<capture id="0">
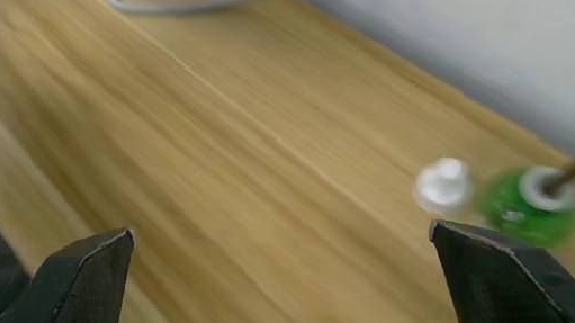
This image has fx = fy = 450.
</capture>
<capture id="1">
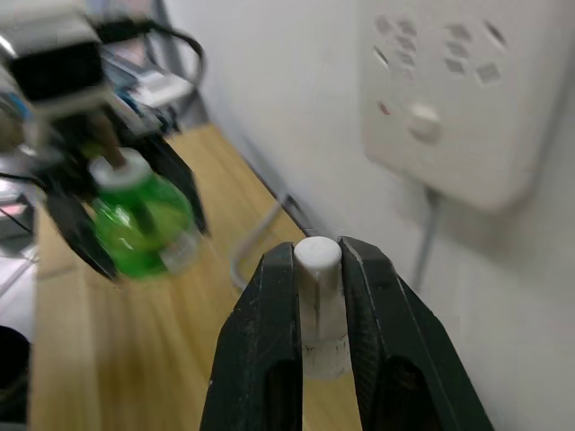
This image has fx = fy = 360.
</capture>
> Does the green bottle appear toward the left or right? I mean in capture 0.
right
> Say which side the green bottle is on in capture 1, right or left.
left
